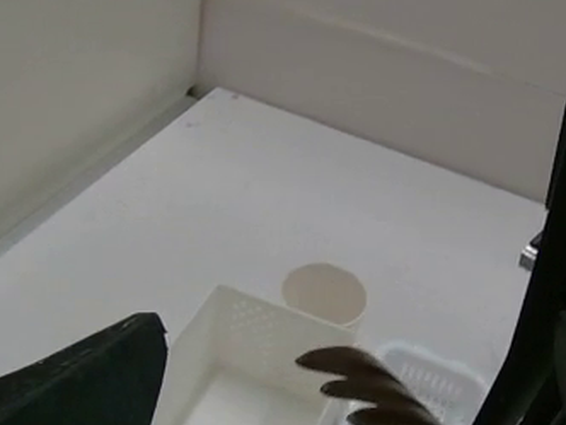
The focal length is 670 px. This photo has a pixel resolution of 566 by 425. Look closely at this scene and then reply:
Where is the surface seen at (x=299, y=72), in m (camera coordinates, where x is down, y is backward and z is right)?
(-0.186, -0.912, 0.024)

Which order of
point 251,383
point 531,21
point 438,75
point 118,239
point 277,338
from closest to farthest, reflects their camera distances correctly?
1. point 277,338
2. point 251,383
3. point 118,239
4. point 531,21
5. point 438,75

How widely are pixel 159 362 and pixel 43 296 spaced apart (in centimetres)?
51.4

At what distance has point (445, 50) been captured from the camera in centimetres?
80.8

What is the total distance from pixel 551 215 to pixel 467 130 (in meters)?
0.68

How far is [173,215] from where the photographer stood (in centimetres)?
73.9

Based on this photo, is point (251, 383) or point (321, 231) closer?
point (251, 383)

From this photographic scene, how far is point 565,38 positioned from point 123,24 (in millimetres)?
496

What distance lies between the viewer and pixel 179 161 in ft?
2.69

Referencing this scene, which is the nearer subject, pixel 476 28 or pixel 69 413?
pixel 69 413

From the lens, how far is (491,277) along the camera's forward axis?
2.371ft

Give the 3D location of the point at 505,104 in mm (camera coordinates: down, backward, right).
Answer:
(-134, -810, 277)

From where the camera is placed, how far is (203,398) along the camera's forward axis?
1.824 ft

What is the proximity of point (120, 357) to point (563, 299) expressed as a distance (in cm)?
13.5

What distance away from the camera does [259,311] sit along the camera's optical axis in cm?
52.5

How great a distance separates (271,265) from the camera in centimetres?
69.7

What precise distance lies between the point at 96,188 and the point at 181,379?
12.20 inches

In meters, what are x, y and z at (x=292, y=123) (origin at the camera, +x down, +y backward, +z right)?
(-0.119, -0.921, 0.015)

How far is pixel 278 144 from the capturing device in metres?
0.88

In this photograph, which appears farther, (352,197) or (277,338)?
(352,197)

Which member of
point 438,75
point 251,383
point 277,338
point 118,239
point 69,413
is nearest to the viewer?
point 69,413

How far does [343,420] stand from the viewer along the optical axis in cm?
54.7

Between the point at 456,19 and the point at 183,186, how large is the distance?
374 millimetres
